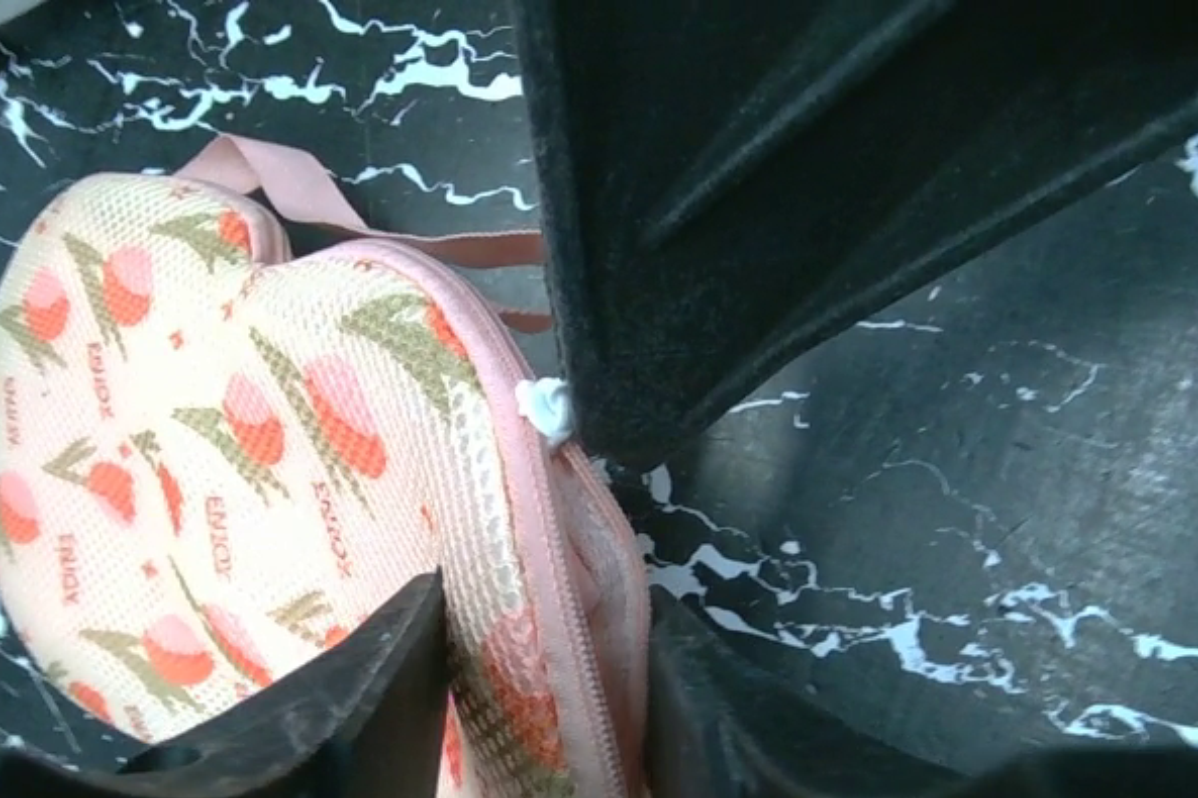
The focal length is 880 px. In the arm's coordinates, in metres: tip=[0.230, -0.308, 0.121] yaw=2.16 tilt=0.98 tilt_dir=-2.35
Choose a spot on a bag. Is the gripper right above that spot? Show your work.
Bag: at (267, 425)
Spot straight below the gripper: (540, 603)
Gap right in the image ≈ -0.067 m
Gap up in the image ≈ 0.036 m
Image right, in the arm's axes = (cos(yaw), sin(yaw)) = (cos(2.16), sin(2.16)) = (-0.556, 0.831)
Image up, in the arm's axes = (-sin(yaw), cos(yaw)) = (-0.831, -0.556)
Move = gap right × image right + gap up × image up = -0.067 × (-0.556, 0.831) + 0.036 × (-0.831, -0.556) = (0.007, -0.076) m
Goal = tip + move = (0.230, -0.308) + (0.007, -0.076) = (0.237, -0.384) m
Distance to move = √(0.007² + (-0.076)²) = 0.076 m
Lined up (within 0.02 m)? 0.076 ≥ 0.02, so no
